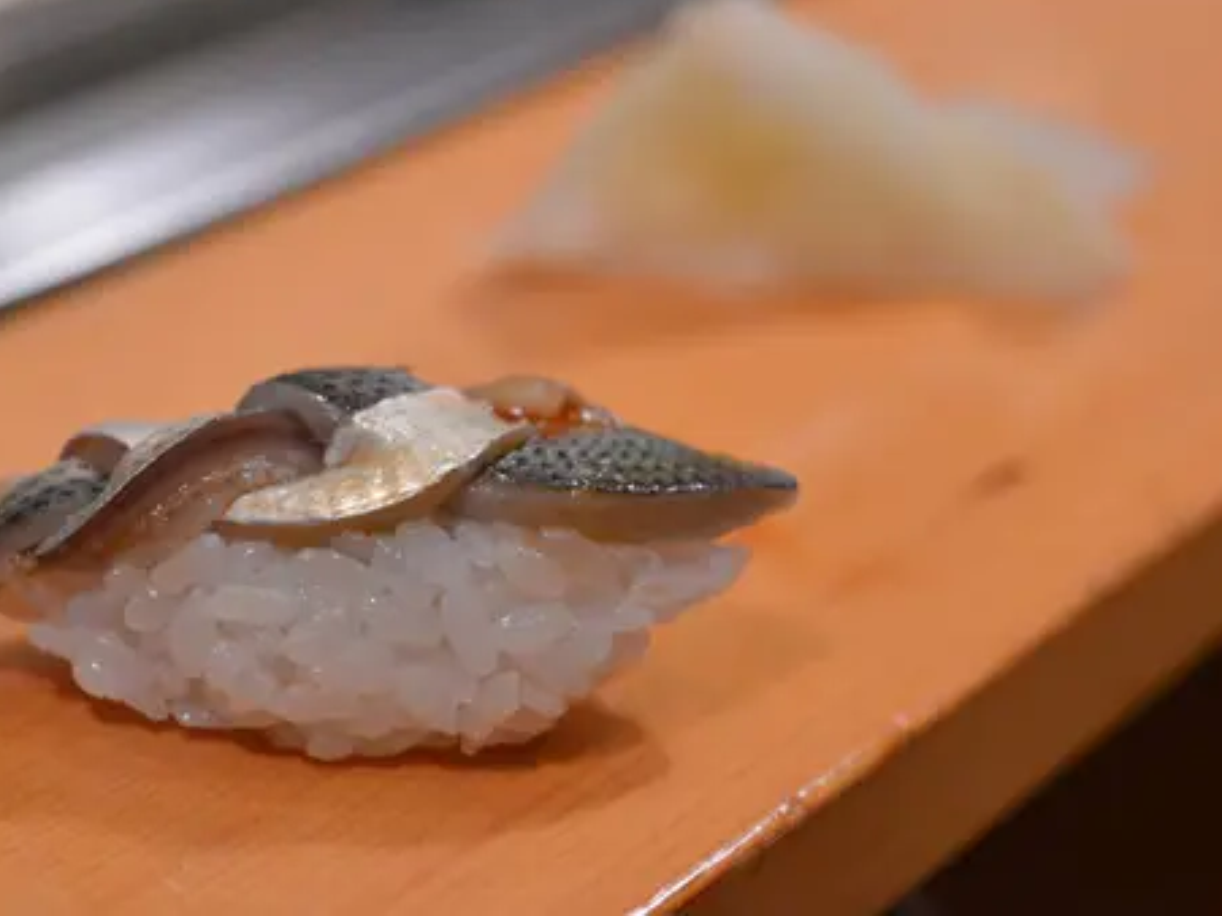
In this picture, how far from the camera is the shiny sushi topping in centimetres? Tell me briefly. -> 21.8 cm.
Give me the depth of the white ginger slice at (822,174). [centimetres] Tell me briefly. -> 30.1 cm from the camera.
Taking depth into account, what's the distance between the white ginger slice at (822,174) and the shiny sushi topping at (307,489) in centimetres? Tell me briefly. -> Approximately 10.0 cm.
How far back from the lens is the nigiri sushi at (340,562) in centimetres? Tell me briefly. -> Approximately 21.6 cm.
